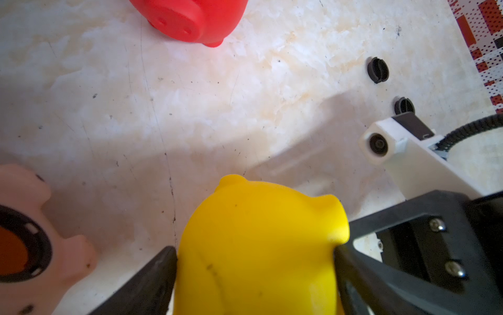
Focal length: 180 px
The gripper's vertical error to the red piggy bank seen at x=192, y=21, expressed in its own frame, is 4 in up.
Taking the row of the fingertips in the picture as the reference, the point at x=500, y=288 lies below it.
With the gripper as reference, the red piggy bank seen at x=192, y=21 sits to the left.
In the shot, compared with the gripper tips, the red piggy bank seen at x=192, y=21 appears higher.
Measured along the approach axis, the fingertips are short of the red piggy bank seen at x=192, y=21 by 3 in.
